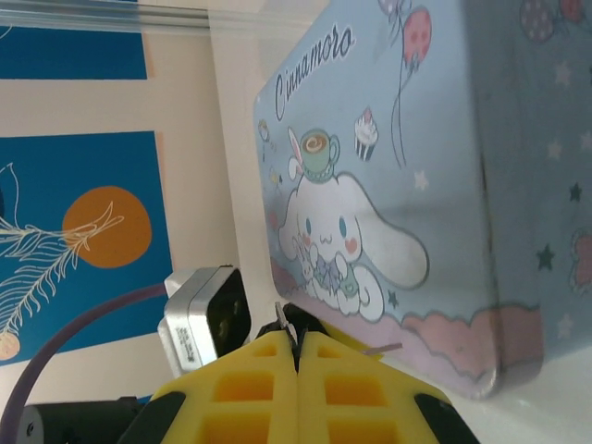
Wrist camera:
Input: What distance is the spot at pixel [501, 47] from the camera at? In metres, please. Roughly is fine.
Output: 0.08 m
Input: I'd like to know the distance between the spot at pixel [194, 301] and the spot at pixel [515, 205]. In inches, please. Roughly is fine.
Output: 5 in
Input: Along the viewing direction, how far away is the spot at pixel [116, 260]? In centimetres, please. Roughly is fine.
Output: 72 cm
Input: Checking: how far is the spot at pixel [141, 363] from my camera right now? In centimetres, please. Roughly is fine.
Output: 73 cm
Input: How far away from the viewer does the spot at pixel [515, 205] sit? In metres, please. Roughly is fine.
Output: 0.08 m
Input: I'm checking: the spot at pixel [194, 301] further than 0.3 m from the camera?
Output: no
